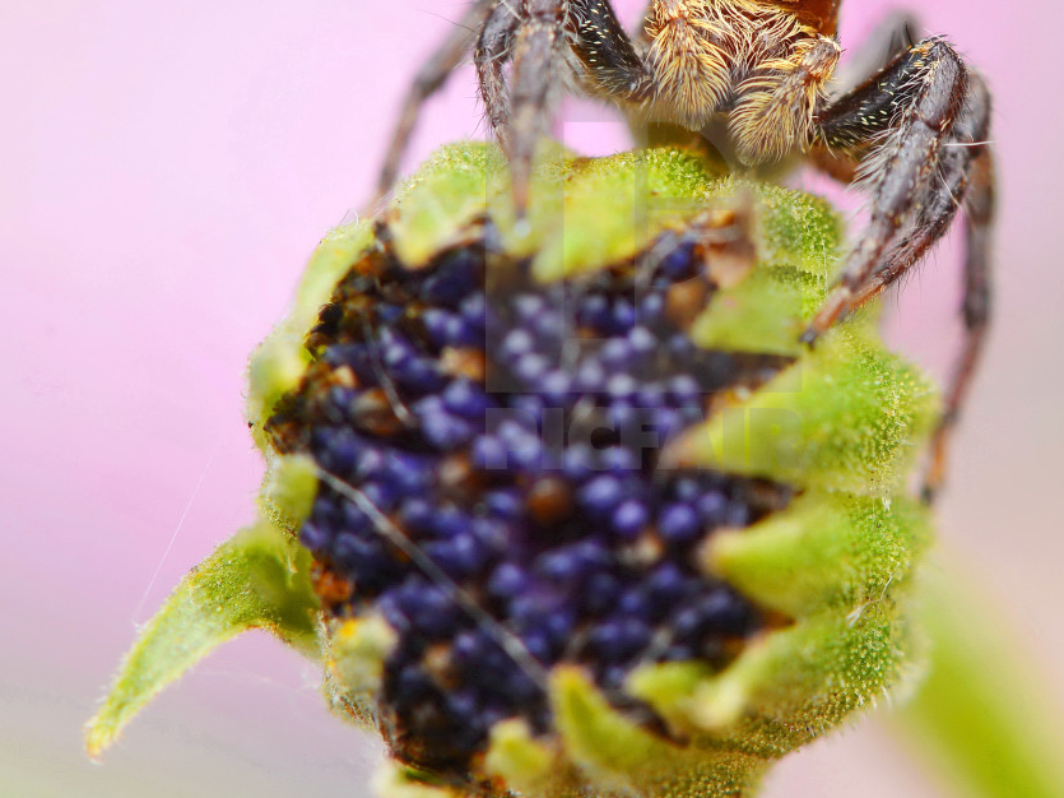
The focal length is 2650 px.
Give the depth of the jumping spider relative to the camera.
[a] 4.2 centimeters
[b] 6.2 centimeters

[a] 4.2 centimeters

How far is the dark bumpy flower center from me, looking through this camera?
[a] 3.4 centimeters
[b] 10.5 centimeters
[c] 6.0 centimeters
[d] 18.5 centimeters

[a] 3.4 centimeters

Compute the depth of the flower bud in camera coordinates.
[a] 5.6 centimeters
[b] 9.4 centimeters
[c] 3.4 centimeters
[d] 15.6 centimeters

[c] 3.4 centimeters

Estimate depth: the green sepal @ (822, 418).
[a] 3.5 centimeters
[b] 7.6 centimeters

[a] 3.5 centimeters

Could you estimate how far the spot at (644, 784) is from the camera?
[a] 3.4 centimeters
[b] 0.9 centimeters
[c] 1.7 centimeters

[a] 3.4 centimeters

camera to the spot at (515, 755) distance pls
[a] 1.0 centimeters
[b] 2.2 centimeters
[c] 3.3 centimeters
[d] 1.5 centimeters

[c] 3.3 centimeters

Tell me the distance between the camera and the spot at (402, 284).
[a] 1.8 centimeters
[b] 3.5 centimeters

[b] 3.5 centimeters

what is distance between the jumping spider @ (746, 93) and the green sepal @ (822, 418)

0.9 centimeters.

